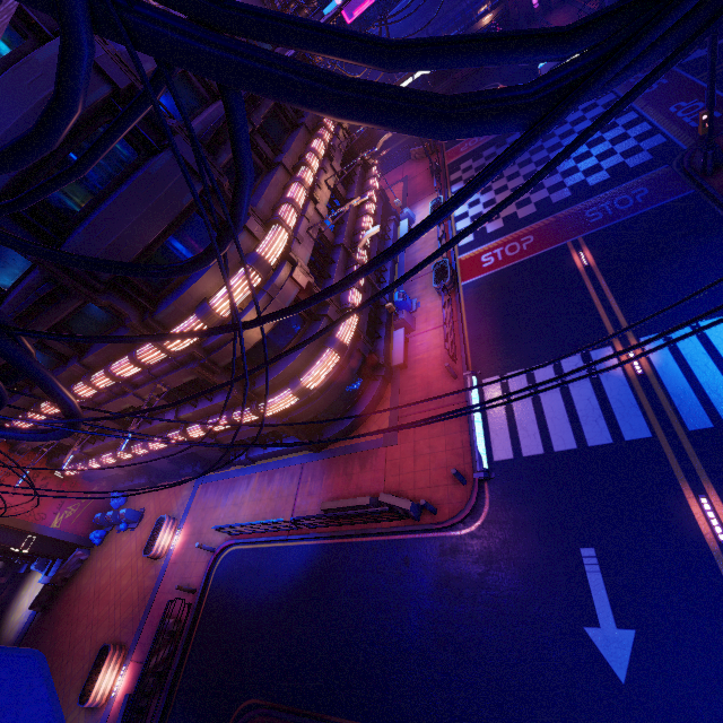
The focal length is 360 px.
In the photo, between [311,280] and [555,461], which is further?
[311,280]

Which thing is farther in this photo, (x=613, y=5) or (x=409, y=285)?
(x=409, y=285)

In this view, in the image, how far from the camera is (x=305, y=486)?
17.7 m

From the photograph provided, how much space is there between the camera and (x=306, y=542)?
1598 cm

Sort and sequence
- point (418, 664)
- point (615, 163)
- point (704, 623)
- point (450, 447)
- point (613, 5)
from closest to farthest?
point (613, 5)
point (704, 623)
point (418, 664)
point (450, 447)
point (615, 163)

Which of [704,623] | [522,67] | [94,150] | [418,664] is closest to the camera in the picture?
[94,150]

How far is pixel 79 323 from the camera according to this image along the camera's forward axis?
14.1 m

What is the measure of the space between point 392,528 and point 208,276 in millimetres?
11354

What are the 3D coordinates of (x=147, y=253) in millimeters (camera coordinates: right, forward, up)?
(-6801, 11484, 3427)

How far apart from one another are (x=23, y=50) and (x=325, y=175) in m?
12.9

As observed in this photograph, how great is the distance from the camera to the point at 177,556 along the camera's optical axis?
20.0 meters

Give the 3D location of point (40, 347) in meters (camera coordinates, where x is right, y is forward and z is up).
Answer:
(-13.90, 15.63, 0.61)

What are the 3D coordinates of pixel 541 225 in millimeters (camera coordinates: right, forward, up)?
(9790, 19641, 7396)

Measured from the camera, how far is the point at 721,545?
9.02m

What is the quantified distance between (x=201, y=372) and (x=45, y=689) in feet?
37.7

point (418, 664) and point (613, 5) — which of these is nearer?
point (613, 5)

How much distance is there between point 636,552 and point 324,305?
13.2 m

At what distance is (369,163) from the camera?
26.6 meters

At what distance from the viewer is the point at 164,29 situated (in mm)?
1658

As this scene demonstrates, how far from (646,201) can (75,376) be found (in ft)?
88.2

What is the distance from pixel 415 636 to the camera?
1155 centimetres

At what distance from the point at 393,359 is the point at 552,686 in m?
12.9

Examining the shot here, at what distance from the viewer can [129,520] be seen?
23.8m
